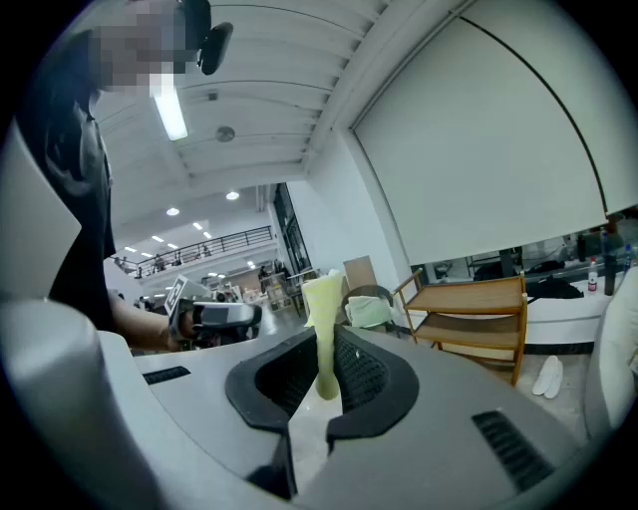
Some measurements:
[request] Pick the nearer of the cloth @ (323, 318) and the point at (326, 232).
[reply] The cloth @ (323, 318)
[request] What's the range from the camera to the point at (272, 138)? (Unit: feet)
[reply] 5.6 feet
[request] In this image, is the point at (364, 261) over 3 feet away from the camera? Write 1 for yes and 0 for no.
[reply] 1
